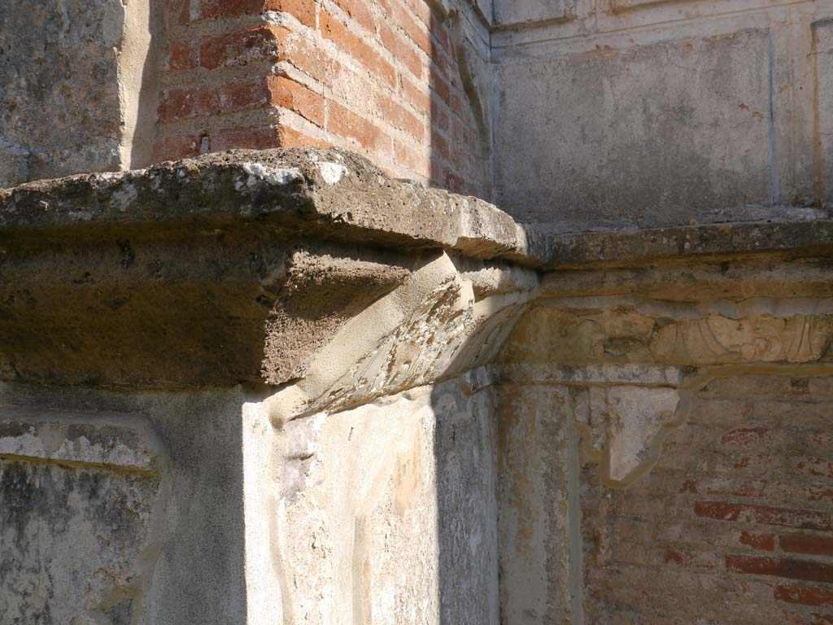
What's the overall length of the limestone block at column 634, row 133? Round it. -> about 0.7 metres
